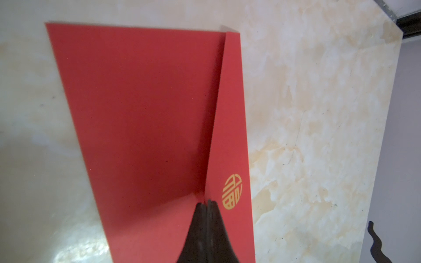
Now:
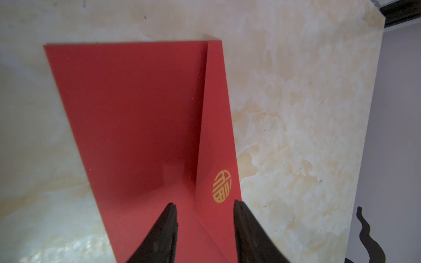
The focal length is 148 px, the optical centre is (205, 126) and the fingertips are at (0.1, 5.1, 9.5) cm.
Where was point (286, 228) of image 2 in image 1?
[301, 256]
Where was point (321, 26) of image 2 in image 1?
[341, 52]
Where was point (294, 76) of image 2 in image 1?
[313, 106]
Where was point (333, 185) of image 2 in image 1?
[347, 206]
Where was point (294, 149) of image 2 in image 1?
[310, 178]
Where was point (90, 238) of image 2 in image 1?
out of view
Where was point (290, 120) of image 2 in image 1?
[308, 151]
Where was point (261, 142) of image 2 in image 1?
[280, 177]
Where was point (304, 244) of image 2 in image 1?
out of view
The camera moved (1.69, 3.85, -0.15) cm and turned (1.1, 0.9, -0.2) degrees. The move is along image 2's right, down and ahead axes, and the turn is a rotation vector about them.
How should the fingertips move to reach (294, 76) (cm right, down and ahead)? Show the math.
Match in image 1: (313, 106)
Lens distortion: small
Corrected for the turn = (313, 106) rotated by (-1.1, -0.9, 0.2) degrees = (309, 109)
Disparity in y = 109 − 76 = 33 px
Pixels from centre = 109 − 126 = -17 px
Depth = (focal length × move down − pixels from centre × move ahead) ÷ disparity = (148 × 3.85 − (-17) × (-0.15)) ÷ 33 = (569.8 − 2.55) ÷ 33 = 567.25 ÷ 33 = 17.2 cm
Right of the camera ≈ 10.4 cm
Down from the camera ≈ -5.5 cm
From the fingertips = (right, down, depth) − fingertips = (10.4, -5.5, 17.2) − (0.1, 5.1, 9.5) = (10.3, -10.6, 7.7) cm
Is that point where the fingertips would close? no
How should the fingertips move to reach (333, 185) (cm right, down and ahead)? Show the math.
Match in image 1: (347, 206)
Lens distortion: small
Corrected for the turn = (347, 206) rotated by (-1.1, -0.9, 0.2) degrees = (344, 209)
Disparity in y = 209 − 185 = 24 px
Pixels from centre = 209 − 126 = 83 px
Depth = (focal length × move down − pixels from centre × move ahead) ÷ disparity = (148 × 3.85 − 83 × (-0.15)) ÷ 24 = (569.8 − (-12.45)) ÷ 24 = 582.25 ÷ 24 = 24.3 cm
Right of the camera ≈ 21.2 cm
Down from the camera ≈ 9.0 cm
From the fingertips = (right, down, depth) − fingertips = (21.2, 9.0, 24.3) − (0.1, 5.1, 9.5) = (21.1, 3.9, 14.8) cm
Is that point where the fingertips would close? no
